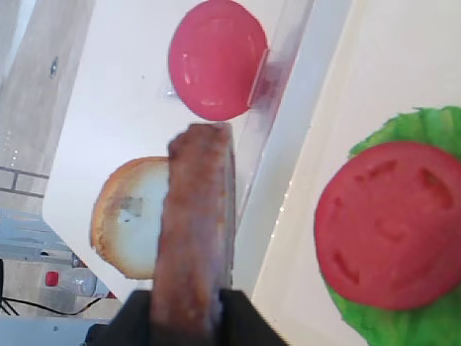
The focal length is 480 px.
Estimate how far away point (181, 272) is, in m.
0.100
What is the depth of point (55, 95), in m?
3.729
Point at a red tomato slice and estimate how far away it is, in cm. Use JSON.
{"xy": [399, 217], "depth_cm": 22.7}
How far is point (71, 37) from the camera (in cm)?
365.1
